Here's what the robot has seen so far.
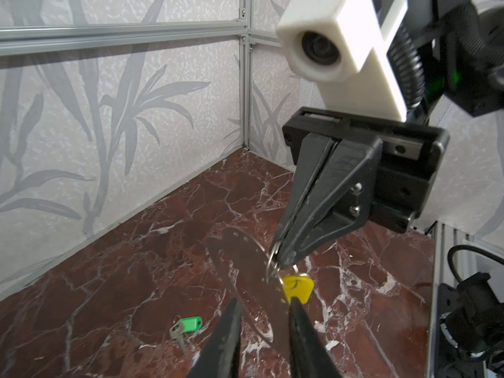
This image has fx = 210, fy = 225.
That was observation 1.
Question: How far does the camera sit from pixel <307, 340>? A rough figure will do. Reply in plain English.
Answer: About 7 centimeters from the camera.

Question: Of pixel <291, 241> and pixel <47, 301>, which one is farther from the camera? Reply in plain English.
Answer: Looks like pixel <47, 301>.

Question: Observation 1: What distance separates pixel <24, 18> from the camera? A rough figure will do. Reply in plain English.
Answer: Pixel <24, 18> sits about 36 centimeters away.

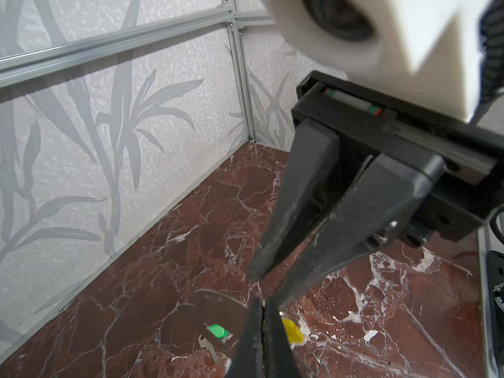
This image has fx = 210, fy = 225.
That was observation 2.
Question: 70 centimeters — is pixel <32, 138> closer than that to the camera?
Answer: Yes

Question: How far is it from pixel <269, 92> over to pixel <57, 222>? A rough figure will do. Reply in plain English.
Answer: Just about 67 centimeters.

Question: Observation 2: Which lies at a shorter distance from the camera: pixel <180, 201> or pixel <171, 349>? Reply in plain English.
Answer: Pixel <171, 349> is nearer.

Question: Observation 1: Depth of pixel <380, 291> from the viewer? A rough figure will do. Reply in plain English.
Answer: It's about 46 centimeters away.

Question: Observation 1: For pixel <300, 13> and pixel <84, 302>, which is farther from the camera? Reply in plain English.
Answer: Looks like pixel <84, 302>.

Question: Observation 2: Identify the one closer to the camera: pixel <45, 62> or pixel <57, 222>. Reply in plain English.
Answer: Pixel <45, 62> is closer to the camera.

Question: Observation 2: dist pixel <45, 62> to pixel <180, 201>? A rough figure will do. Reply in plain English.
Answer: Just about 39 centimeters.

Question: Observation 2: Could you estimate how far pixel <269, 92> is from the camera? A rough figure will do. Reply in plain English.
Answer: About 75 centimeters from the camera.

